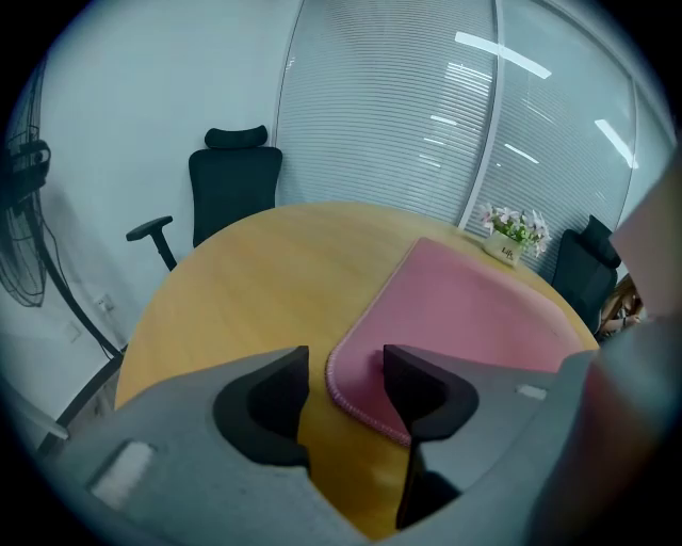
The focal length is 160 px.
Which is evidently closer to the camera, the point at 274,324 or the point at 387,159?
the point at 274,324

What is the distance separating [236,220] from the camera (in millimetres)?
750

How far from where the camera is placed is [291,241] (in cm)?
26.3

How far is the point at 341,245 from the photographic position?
0.275 metres

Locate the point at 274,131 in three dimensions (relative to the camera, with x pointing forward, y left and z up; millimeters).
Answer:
(747, 407, 833)

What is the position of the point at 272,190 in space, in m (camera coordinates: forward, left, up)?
(0.809, 0.392, 0.449)

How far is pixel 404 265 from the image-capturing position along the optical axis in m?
0.250

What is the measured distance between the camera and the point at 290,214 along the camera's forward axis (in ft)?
1.256

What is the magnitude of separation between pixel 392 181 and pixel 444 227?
0.337 m

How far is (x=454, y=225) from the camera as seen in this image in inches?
27.14

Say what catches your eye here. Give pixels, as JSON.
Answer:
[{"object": "flower pot", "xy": [505, 247]}]

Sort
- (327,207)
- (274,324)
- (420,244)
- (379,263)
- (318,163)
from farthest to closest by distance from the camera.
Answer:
(318,163)
(327,207)
(420,244)
(379,263)
(274,324)

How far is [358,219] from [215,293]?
14.83 inches

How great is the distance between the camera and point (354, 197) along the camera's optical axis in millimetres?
812

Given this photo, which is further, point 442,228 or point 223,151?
point 223,151

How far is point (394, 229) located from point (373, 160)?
0.513 meters

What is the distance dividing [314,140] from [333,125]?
126 millimetres

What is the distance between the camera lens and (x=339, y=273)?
0.207 m
